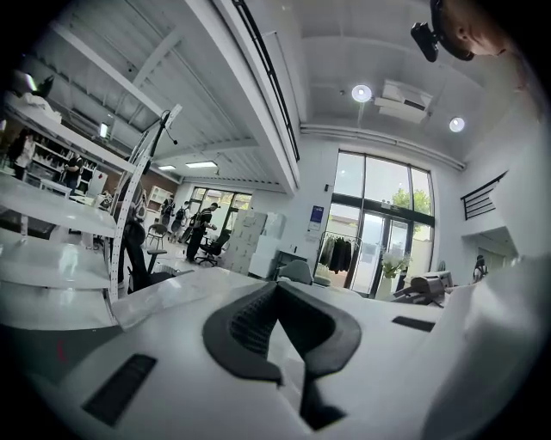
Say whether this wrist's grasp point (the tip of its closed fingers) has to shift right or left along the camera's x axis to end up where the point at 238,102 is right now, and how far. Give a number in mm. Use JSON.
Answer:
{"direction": "left", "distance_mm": 438}

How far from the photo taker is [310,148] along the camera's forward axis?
3.950 m

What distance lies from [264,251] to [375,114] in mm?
5399

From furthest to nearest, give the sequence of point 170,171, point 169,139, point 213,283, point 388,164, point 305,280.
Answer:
point 170,171
point 388,164
point 169,139
point 305,280
point 213,283

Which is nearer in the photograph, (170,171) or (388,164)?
(388,164)

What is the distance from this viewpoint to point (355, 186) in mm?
3503

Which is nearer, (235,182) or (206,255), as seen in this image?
(206,255)

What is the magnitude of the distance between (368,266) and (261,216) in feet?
10.593

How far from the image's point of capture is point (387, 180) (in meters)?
3.270

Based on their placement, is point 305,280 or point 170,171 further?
point 170,171

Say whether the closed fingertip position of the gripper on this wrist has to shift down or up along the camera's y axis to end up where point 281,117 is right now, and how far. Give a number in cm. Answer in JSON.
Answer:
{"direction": "up", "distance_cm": 163.5}

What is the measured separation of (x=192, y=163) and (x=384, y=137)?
5.706 m

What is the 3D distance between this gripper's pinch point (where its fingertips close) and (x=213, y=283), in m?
0.565

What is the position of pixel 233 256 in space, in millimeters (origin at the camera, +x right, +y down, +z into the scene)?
(-1113, 988, 3369)

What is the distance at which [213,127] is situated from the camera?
6.620 feet

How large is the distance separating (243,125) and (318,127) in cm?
293.5

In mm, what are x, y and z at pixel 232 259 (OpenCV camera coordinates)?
(-1162, 1061, 3363)

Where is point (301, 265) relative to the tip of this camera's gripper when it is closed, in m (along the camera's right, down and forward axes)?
(0.377, 0.594, 1.682)

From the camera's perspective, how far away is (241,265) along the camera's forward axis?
3246 millimetres

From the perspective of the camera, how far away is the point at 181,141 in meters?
2.551

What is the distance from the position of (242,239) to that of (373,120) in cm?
560.2

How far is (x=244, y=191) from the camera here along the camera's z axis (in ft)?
14.600

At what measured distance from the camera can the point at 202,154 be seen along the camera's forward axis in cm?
274.2

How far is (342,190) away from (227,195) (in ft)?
13.021

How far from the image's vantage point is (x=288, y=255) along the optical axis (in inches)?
126.49

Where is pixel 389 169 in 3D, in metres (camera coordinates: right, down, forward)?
(3.779, -1.670, 3.319)

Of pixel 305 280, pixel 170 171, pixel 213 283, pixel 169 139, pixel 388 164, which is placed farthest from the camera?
pixel 170 171
